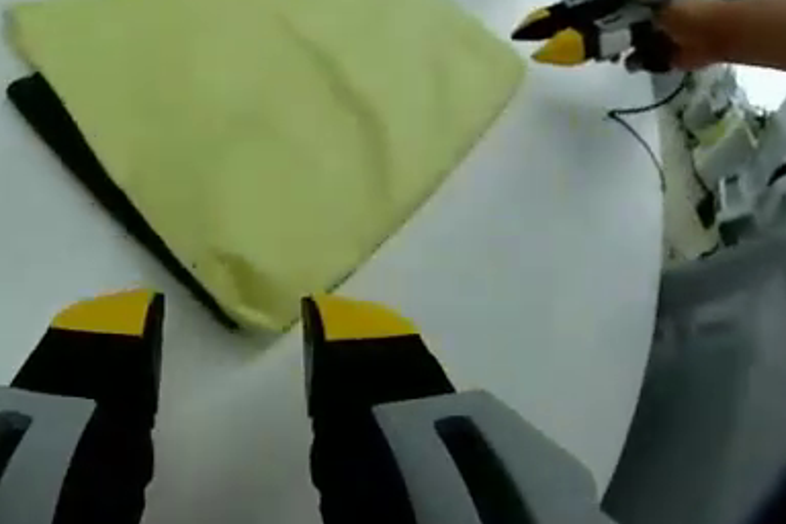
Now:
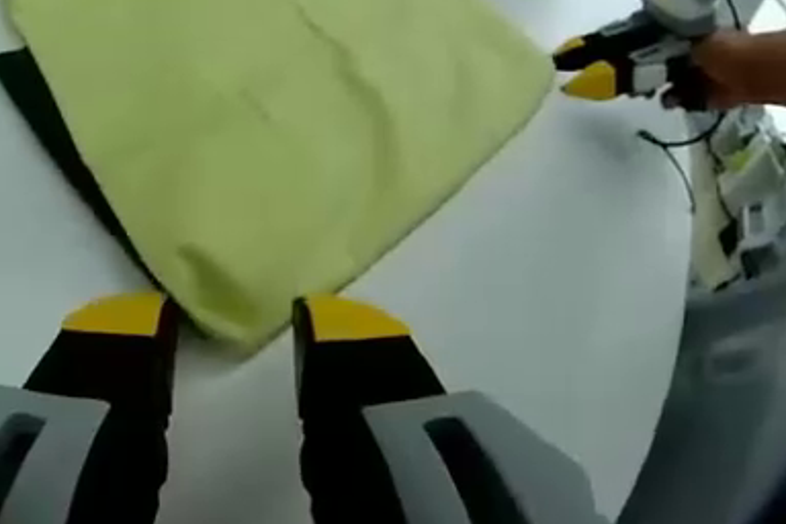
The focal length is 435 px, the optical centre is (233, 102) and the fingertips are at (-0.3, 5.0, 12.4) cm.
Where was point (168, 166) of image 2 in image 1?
[190, 181]
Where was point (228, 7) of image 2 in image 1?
[222, 21]
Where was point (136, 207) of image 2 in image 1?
[165, 221]
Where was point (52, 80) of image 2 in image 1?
[69, 105]
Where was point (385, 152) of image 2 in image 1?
[376, 150]
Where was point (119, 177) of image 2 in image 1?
[146, 194]
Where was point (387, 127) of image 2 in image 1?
[376, 127]
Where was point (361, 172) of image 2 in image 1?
[355, 171]
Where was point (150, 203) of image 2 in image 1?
[177, 216]
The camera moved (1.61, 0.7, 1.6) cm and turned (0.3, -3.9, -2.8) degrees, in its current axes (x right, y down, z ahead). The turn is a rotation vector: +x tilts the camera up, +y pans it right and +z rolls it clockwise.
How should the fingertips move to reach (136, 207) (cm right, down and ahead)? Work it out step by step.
Same point in image 1: (165, 221)
Lens distortion: small
With the camera's turn undone = (165, 221) rotated by (-0.3, 3.9, 2.8) degrees = (189, 220)
Parallax in x = 189 − 136 = 53 px
Pixels from centre = 189 − 233 = -44 px
Depth = (focal length × move right − pixels from centre × move ahead) / parallax = (435 × 1.61 − (-44) × 1.6) / 53 = (700.35 − (-70.4)) / 53 = 770.75 / 53 = 14.5 cm
Right of the camera ≈ -3.4 cm
Down from the camera ≈ 3.6 cm
From the fingertips = (right, down, depth) − fingertips = (-3.4, 3.6, 14.5) − (-0.3, 5.0, 12.4) = (-3.1, -1.4, 2.1) cm
Would the fingertips close on that exact spot? no
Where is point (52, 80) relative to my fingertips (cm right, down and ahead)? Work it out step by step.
Same point in image 1: (69, 105)
Lens distortion: small
With the camera's turn undone = (69, 105) rotated by (-0.3, 3.9, 2.8) degrees = (102, 100)
Parallax in x = 102 − 52 = 50 px
Pixels from centre = 102 − 233 = -131 px
Depth = (focal length × move right − pixels from centre × move ahead) / parallax = (435 × 1.61 − (-131) × 1.6) / 50 = (700.35 − (-209.6)) / 50 = 909.95 / 50 = 18.2 cm
Right of the camera ≈ -8.1 cm
Down from the camera ≈ -1.0 cm
From the fingertips = (right, down, depth) − fingertips = (-8.1, -1.0, 18.2) − (-0.3, 5.0, 12.4) = (-7.8, -6.0, 5.8) cm
Would the fingertips close on that exact spot? no
